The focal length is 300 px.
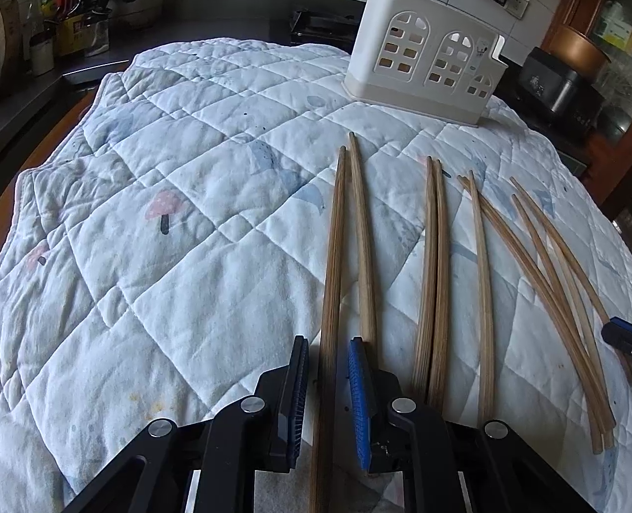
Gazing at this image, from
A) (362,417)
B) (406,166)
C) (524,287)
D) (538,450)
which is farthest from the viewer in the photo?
(406,166)

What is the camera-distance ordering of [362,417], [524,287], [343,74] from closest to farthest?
[362,417], [524,287], [343,74]

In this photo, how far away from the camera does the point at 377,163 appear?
225mm

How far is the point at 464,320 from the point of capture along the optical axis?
0.148 m

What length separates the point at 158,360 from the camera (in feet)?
0.359

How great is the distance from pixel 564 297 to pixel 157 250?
0.902 ft

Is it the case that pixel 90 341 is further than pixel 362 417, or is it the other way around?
pixel 90 341

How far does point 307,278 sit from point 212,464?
0.338 ft

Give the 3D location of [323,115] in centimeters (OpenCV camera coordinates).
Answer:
(0.6, -13.3, 26.5)

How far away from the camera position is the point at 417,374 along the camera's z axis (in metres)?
0.122

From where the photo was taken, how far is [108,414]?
8.9cm

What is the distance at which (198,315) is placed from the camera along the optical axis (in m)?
0.126

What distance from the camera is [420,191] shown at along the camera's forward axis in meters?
0.214

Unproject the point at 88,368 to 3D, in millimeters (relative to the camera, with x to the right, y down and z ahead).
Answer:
(-100, 47, 98)

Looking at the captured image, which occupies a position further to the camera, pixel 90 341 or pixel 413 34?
pixel 413 34

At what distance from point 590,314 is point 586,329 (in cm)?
2.8

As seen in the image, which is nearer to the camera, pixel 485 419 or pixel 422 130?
pixel 485 419

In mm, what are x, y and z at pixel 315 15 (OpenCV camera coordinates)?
(-10, -694, 671)

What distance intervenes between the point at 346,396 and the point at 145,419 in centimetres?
8.2

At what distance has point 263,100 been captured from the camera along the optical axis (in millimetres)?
266

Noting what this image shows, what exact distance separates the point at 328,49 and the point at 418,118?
0.828 feet

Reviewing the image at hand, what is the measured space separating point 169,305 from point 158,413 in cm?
4.9

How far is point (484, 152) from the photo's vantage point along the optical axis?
30.1cm
